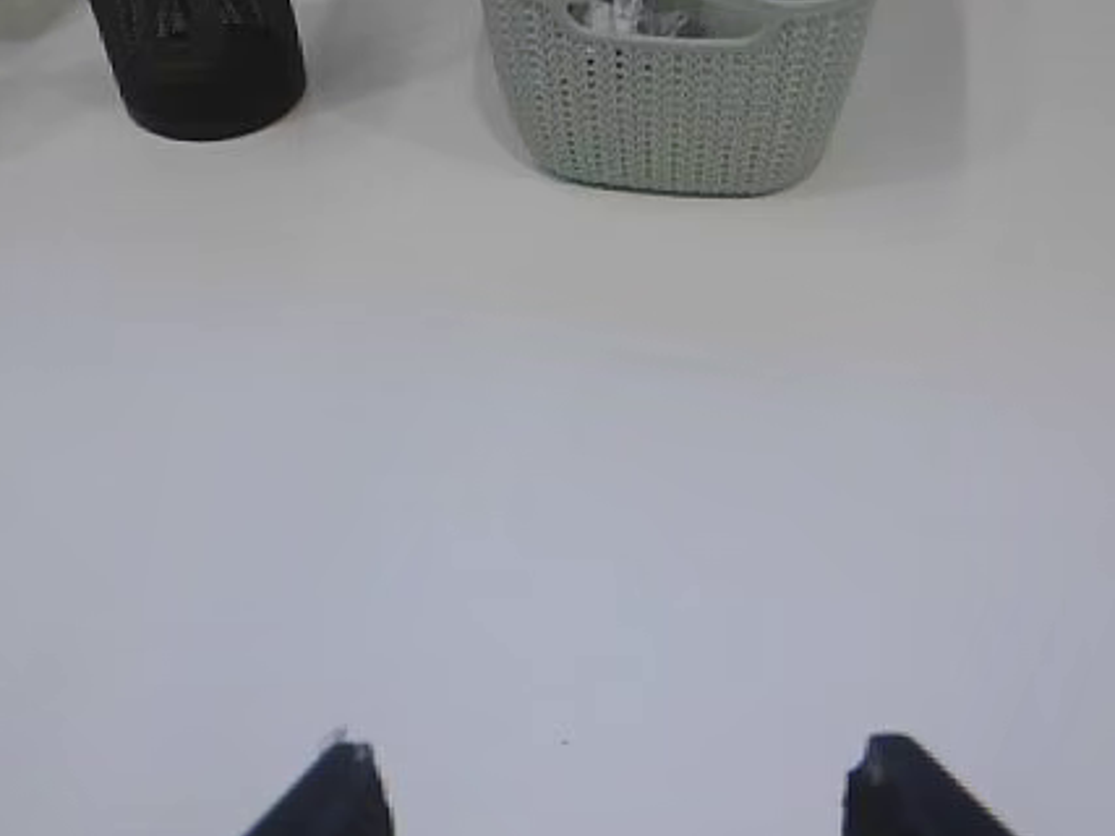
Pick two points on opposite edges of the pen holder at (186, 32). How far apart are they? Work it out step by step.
Actual size ≈ 7.4 cm
Opposite edges: (106, 44), (290, 4)
Size in the image = √((290 − 106)² + (44 − 4)²) = 188 px
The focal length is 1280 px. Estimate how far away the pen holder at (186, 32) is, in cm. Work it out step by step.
Distance = focal length × actual size ÷ size in the image = 1280 × 7.4 ÷ 188 = 50.4 cm
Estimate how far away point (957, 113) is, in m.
0.55
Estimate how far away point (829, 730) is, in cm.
36.9
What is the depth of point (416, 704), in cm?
37.4
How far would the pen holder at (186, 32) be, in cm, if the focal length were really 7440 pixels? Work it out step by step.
Distance = focal length × actual size ÷ size in the image = 7440 × 7.4 ÷ 188 = 292.9 cm
